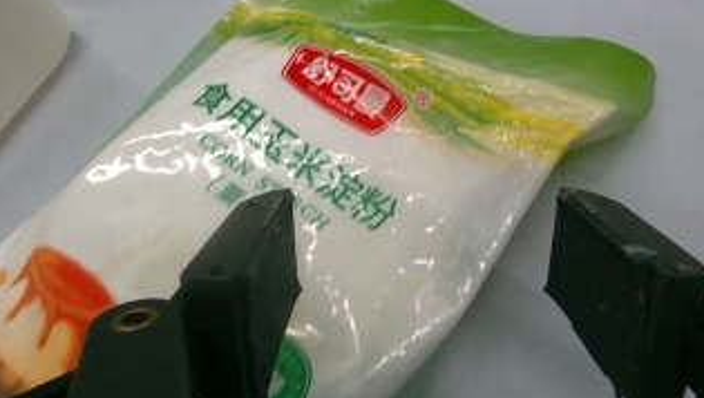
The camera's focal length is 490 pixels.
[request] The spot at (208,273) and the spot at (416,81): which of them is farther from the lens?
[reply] the spot at (416,81)
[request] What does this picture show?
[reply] A plastic bag of corn starch with green and yellow trim lies on a pale surface, with black gripper jaws in front of it.
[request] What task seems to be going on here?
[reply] Picking up a bag of corn starch
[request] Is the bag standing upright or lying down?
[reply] It is lying down.
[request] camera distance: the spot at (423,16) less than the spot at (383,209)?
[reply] no
